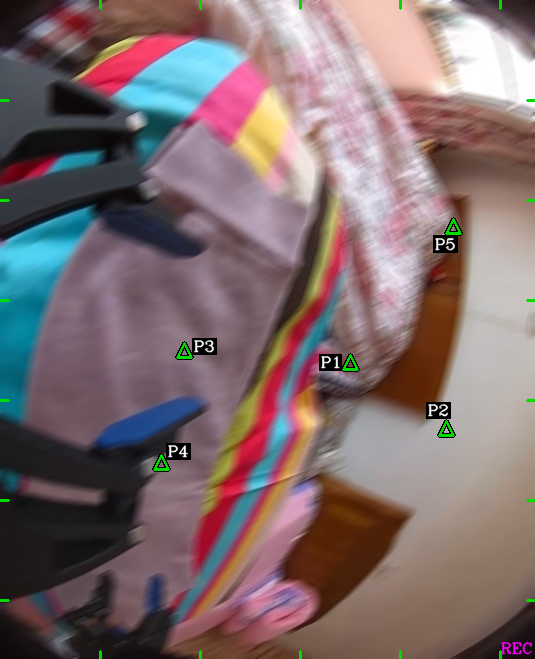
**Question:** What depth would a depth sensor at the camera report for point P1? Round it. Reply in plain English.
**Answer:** Along the camera's viewing axis, point P1 is 108 cm out.

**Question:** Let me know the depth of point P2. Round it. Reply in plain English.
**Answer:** The distance from the camera to point P2 is 113 cm.

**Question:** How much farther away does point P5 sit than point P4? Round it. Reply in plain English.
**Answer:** Behind point P4, at a greater camera distance, sits point P5, by 93 cm.

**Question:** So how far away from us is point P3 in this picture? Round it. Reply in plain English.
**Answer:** Point P3 lies at roughly 19 cm from the camera.

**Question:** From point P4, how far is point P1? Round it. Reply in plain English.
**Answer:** The distance from point P4 to point P1 is 100 cm.

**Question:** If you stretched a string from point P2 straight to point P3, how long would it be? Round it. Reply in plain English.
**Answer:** A string stretched from point P2 to point P3 would measure 159 cm.

